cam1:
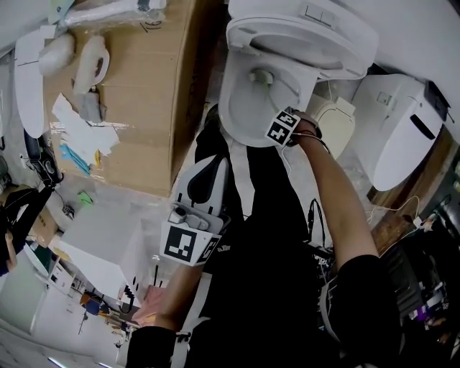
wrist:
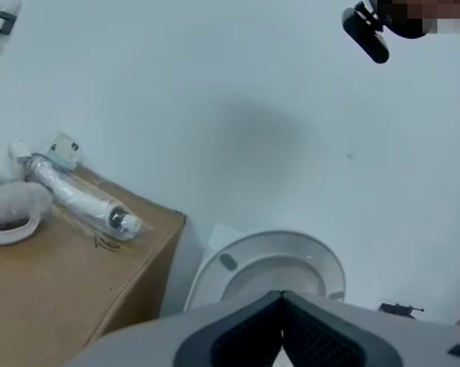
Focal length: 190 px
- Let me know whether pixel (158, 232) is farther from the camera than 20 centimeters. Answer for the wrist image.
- yes
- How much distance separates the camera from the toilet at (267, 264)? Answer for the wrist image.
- 35.2 centimeters
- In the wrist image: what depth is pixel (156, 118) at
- 55.5 centimeters
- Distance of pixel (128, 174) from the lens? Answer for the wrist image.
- 59.1 centimeters
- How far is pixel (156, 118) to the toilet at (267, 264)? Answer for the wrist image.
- 50.1 centimeters
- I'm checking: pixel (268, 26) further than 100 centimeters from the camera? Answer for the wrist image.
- no
